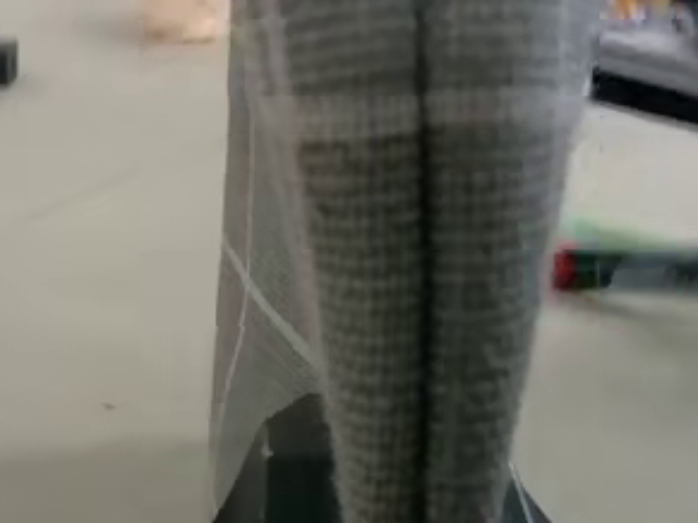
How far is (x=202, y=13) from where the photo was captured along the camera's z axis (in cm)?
66.3

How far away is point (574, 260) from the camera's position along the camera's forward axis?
0.374 metres

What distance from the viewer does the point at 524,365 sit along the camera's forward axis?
6.2 cm

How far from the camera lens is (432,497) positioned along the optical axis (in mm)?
58

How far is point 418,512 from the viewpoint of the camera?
0.189 ft
